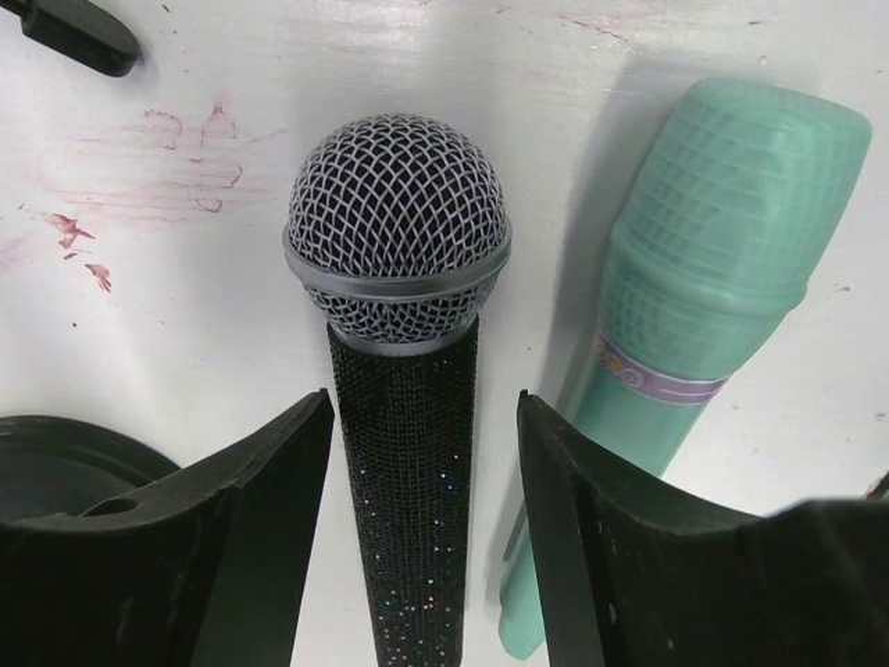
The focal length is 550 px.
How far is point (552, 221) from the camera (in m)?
0.151
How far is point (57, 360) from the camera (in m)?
0.183
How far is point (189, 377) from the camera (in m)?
0.186
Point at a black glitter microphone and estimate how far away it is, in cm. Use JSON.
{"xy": [403, 348], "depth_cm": 12.0}
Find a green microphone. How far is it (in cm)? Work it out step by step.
Location: (695, 278)
Endpoints: (614, 226), (791, 310)
Size in the image = sqrt((791 - 614)**2 + (310 - 226)**2) = 196 px
Physical size ~ 4.6 cm
Distance = focal length * physical size / size in the image = 550 * 4.6 / 196 = 12.9 cm
